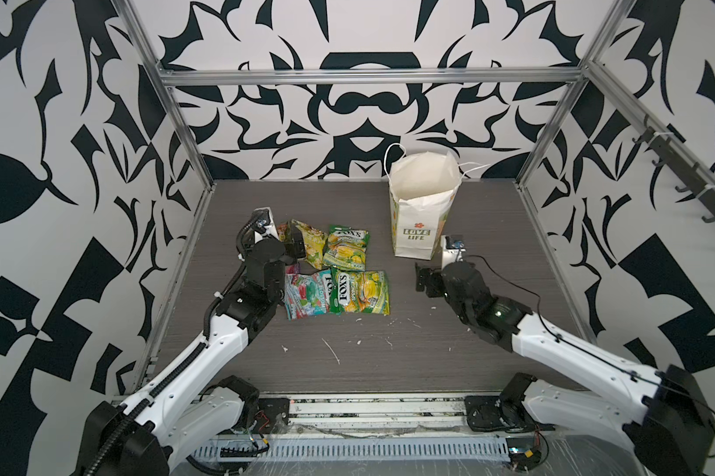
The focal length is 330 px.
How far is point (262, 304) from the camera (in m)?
0.589
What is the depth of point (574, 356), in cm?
49.1
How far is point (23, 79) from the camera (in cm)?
57.0
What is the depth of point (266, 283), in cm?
59.1
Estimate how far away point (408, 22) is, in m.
0.855
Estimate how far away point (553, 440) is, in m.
0.721
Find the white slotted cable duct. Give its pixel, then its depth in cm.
(409, 447), 71.7 cm
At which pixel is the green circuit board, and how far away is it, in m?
(522, 451), 0.719 m
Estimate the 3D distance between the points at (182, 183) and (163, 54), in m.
0.387
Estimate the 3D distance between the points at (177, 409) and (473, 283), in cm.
49.9
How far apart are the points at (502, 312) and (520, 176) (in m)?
0.837
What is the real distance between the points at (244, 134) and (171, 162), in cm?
24.6
